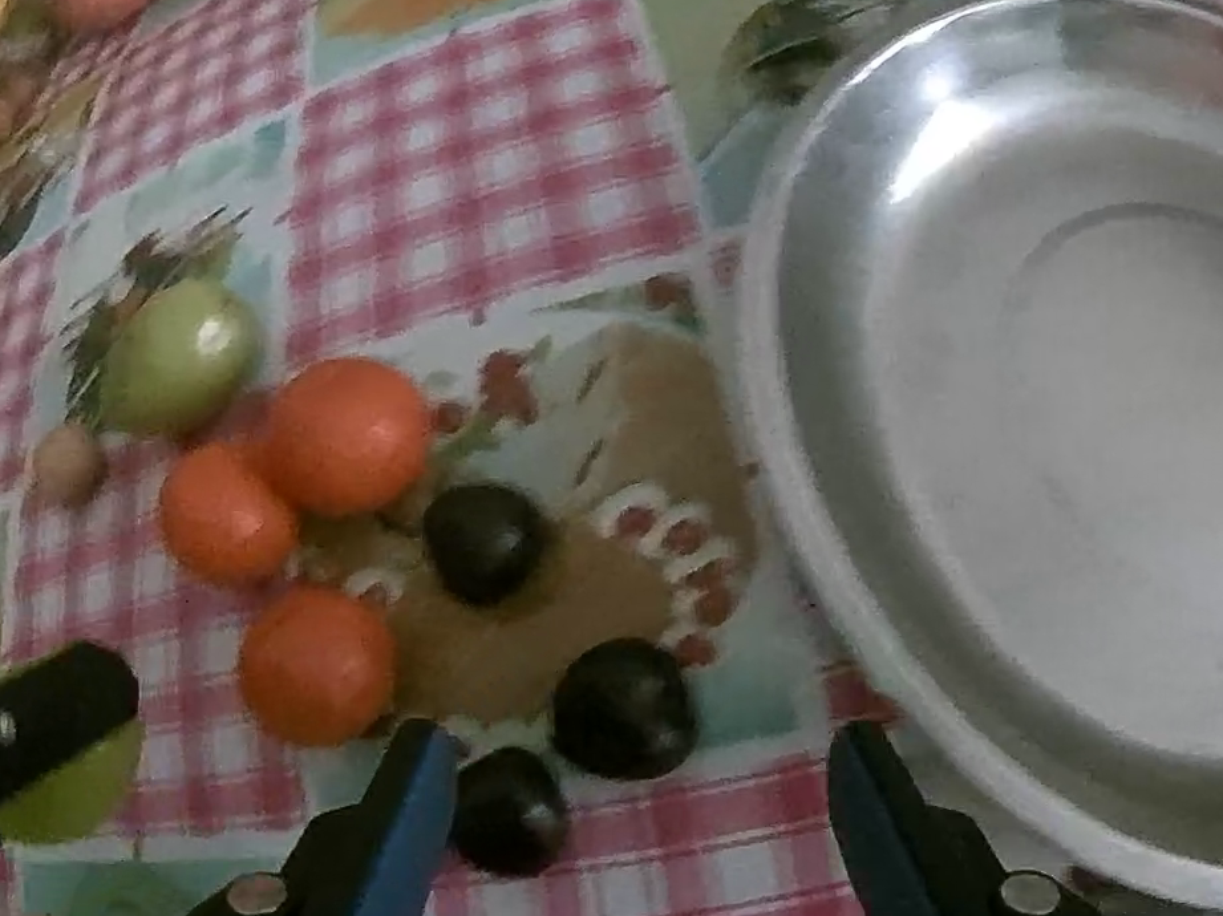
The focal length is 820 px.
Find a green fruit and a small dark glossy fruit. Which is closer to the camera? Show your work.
Green fruit: pixel (183, 356), depth ≈ 18.5 cm
Small dark glossy fruit: pixel (619, 709), depth ≈ 14.6 cm
Comparison: 14.6 < 18.5
Closer to the camera: small dark glossy fruit
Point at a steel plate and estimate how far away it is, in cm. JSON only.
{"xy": [1157, 404], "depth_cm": 16.0}
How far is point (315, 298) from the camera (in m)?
0.216
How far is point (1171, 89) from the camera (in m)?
0.169
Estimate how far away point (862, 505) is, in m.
0.152
